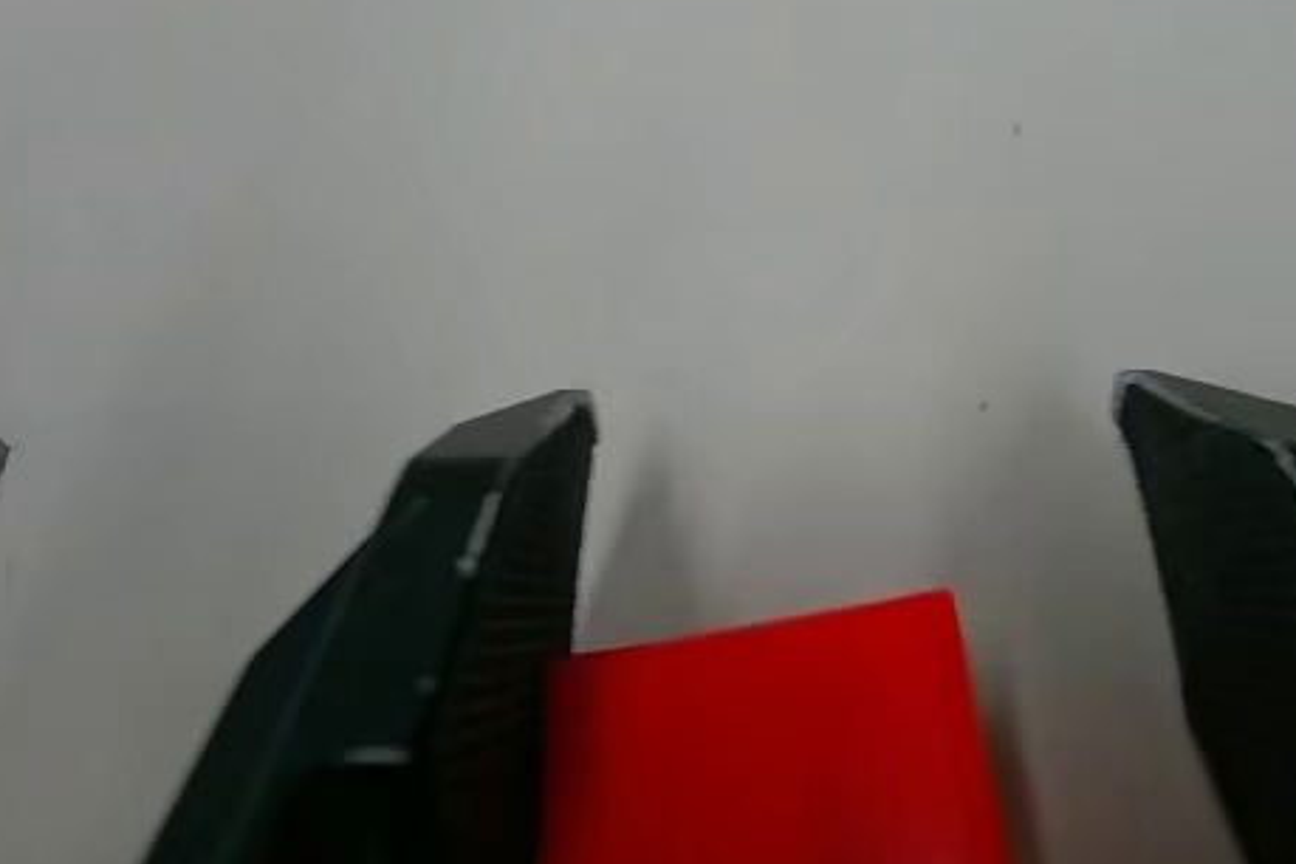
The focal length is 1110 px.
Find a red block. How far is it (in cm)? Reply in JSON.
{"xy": [780, 811], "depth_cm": 6.8}
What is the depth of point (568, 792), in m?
0.074
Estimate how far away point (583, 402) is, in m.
0.110
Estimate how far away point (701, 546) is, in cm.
10.9
